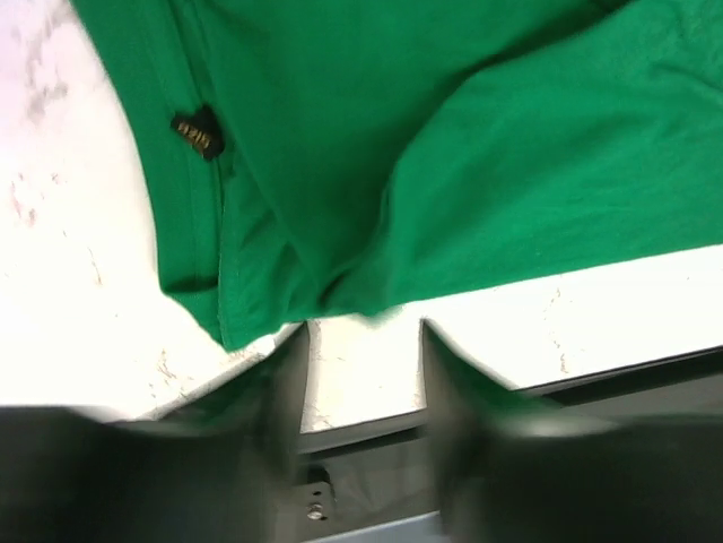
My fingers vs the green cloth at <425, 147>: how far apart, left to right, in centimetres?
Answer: Right: 2.4 centimetres.
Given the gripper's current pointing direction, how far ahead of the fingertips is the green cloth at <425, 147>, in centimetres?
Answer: 6.4 centimetres.
